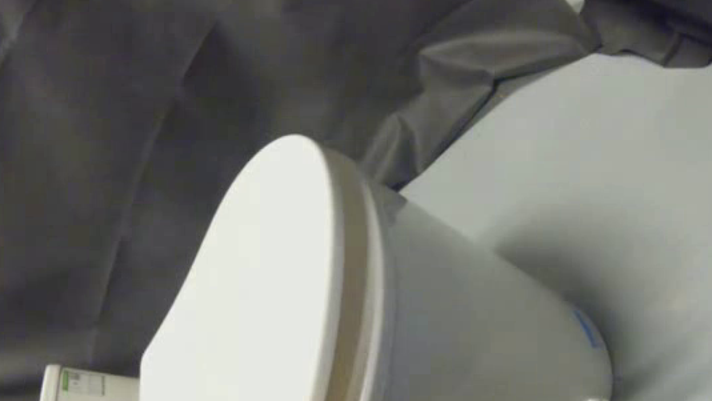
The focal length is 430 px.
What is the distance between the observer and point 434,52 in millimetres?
826

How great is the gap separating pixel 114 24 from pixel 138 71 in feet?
0.440

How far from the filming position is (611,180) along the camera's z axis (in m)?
0.518

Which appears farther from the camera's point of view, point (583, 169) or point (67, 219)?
point (67, 219)

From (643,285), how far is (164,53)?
92.0cm

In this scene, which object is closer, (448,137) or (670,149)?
(670,149)

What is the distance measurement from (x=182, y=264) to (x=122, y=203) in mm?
250

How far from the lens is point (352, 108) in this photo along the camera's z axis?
3.106 ft

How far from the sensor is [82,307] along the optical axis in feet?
3.126

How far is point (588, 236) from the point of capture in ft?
1.660

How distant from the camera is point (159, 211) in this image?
928 mm

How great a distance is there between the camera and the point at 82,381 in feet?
1.584

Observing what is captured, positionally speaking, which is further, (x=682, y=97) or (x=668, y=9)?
(x=682, y=97)

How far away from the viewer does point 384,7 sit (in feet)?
2.505

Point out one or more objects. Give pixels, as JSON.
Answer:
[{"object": "toilet", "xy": [447, 324]}]

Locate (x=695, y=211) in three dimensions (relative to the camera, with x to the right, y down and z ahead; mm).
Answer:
(395, -5, 388)

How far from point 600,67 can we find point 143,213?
1006 mm

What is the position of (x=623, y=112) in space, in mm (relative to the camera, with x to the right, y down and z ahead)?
(399, -172, 552)
